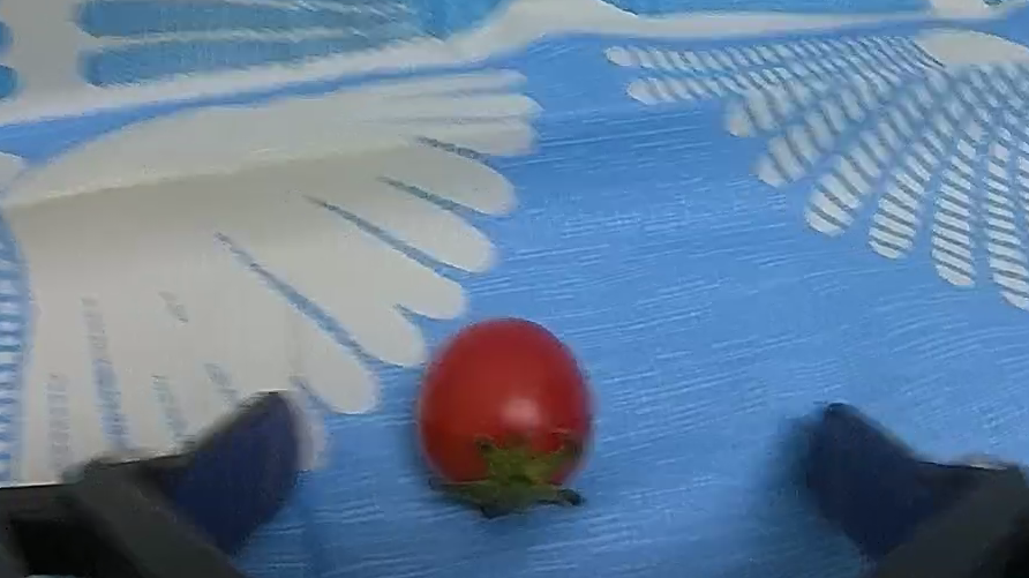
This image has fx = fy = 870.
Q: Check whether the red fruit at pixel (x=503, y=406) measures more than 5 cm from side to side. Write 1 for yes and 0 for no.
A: 0
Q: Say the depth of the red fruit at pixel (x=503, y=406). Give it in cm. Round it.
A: 14 cm
